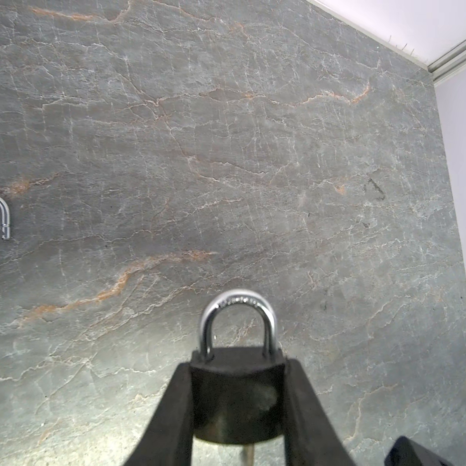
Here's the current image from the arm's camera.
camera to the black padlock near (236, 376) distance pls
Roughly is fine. 8 cm.
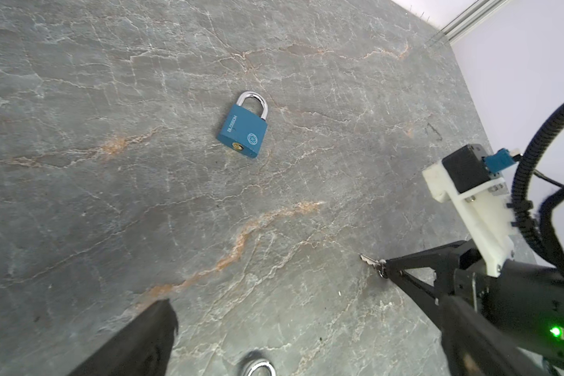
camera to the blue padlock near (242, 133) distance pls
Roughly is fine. 24 cm.
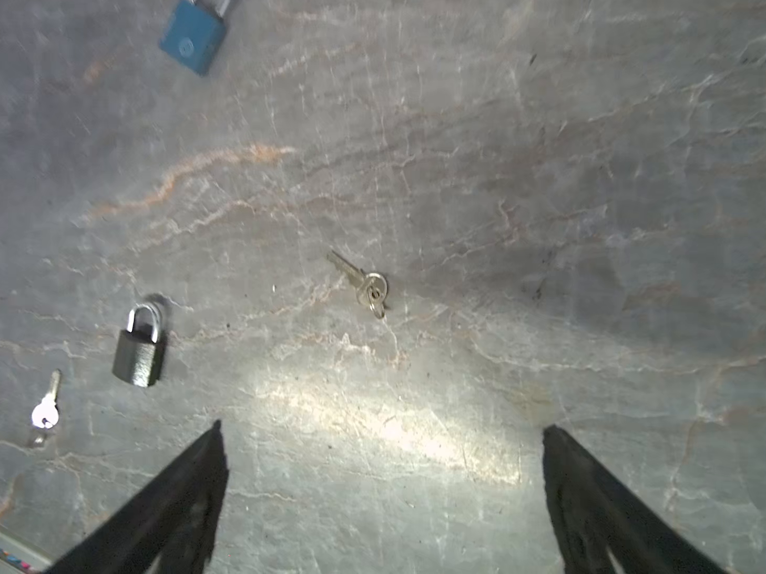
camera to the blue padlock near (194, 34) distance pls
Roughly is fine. 23 cm.
